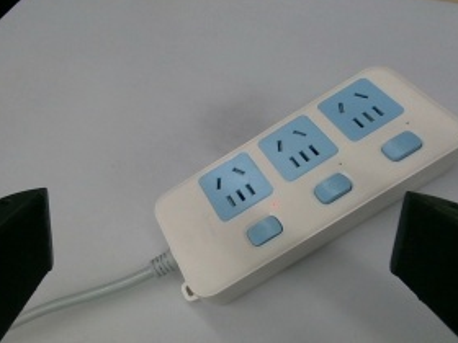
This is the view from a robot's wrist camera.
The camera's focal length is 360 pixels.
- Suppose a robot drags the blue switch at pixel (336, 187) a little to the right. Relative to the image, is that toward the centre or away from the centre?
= away from the centre
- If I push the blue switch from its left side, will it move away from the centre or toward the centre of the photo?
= away from the centre
